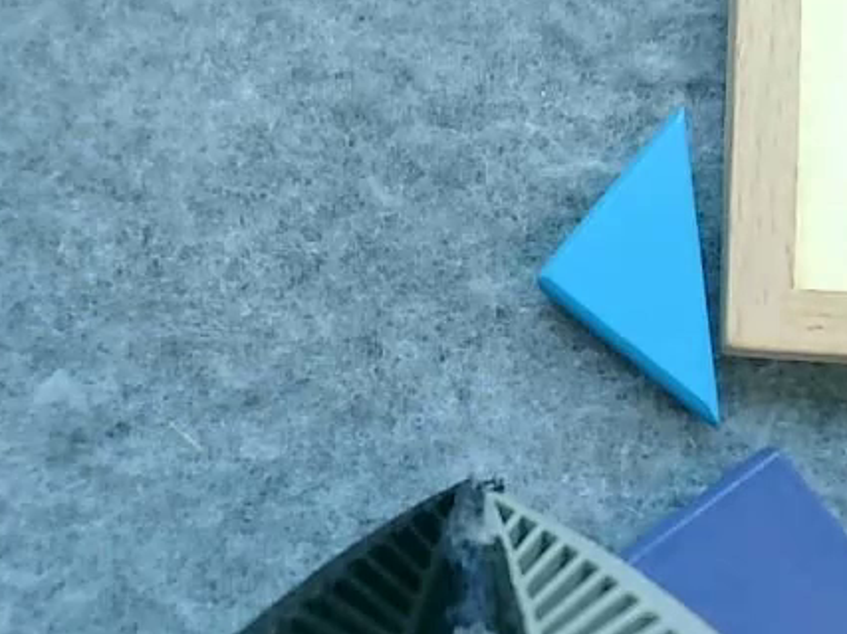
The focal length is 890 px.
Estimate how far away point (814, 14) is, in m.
0.137
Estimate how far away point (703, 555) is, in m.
0.121
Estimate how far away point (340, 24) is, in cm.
14.4
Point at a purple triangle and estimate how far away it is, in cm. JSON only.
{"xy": [756, 557], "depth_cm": 12.0}
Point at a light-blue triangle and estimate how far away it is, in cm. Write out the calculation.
Pixel: (625, 274)
Edges: (540, 284), (700, 267)
Size in the image = √((700 - 540)² + (284 - 267)²) = 161 px
Real size ≈ 2.3 cm
Distance from the camera = focal length · real size / size in the image = 890 · 2.3 / 161 = 12.7 cm
